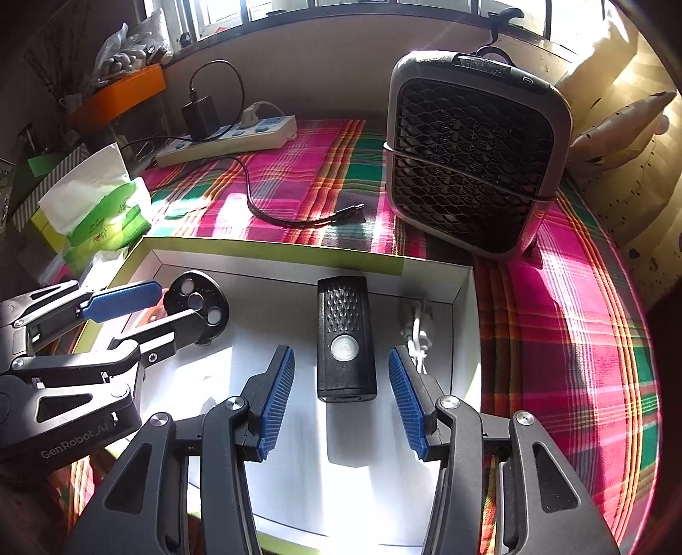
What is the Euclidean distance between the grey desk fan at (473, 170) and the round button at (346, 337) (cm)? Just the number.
12
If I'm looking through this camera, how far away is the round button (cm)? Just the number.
12
